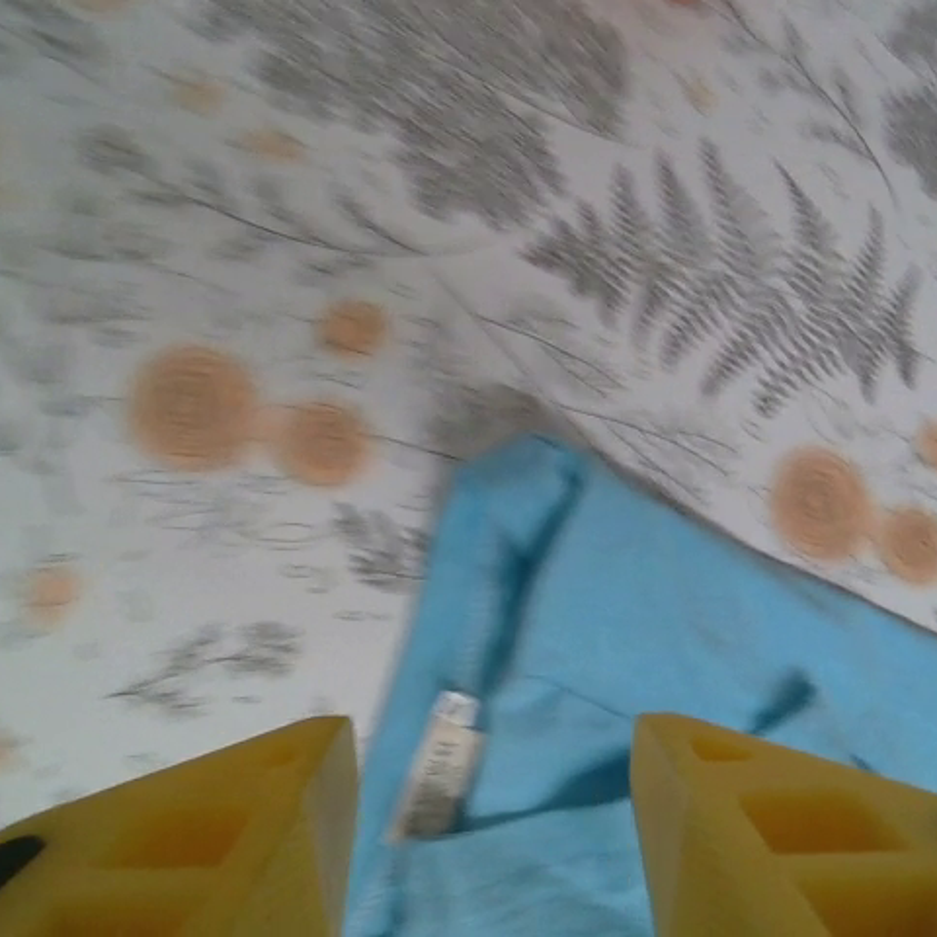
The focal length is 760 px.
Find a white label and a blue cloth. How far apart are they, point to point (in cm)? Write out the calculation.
White label: pixel (446, 760), depth ~ 23.5 cm
Blue cloth: pixel (580, 606), depth ~ 23.4 cm
Gap across the image ~ 6.3 cm
Depth gap = 23.5 - 23.4 = 0.1 cm
Total distance = sqrt(gap across the image**2 + depth gap**2) = sqrt(6.3**2 + 0.1**2) = 6.3 cm
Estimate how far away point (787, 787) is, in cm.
7.0
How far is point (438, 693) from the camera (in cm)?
23.6
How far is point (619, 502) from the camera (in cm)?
23.1
